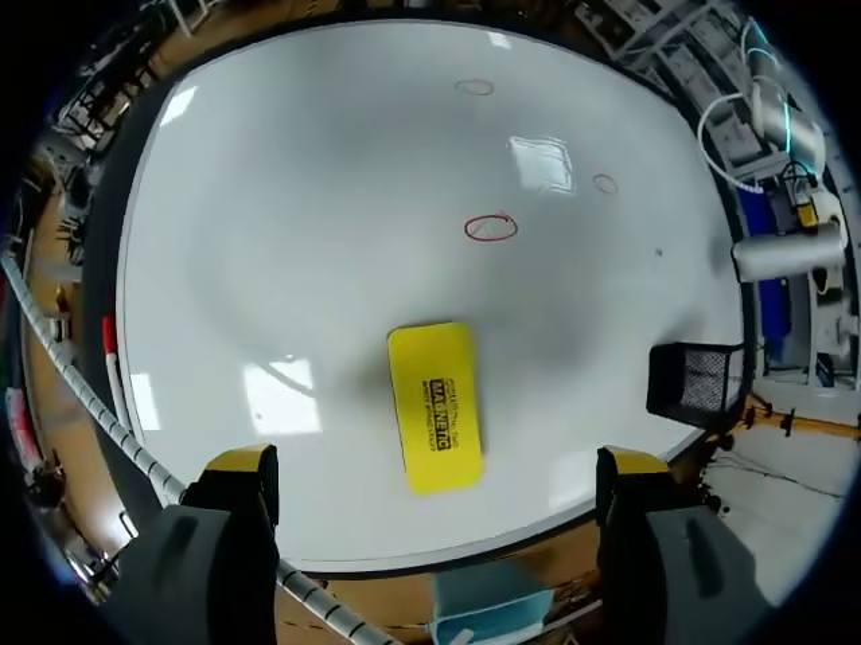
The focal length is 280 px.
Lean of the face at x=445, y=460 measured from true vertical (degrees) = 88 degrees
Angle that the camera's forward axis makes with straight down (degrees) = 9 degrees
